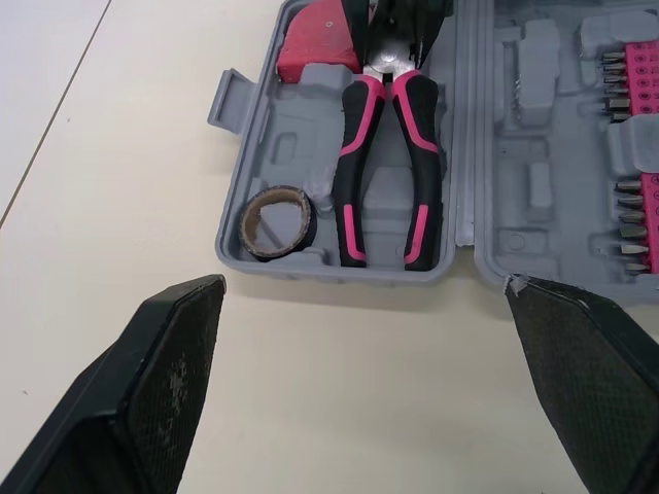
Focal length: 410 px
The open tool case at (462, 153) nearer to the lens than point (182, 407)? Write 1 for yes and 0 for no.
0
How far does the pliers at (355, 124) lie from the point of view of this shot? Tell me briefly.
The pliers at (355, 124) has a depth from the camera of 8.0 inches.
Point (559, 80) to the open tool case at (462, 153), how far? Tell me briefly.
Straight-line distance, point (559, 80) to the open tool case at (462, 153): 2.7 inches.
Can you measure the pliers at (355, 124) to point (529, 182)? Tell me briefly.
distance from the pliers at (355, 124) to point (529, 182) is roughly 3.5 inches
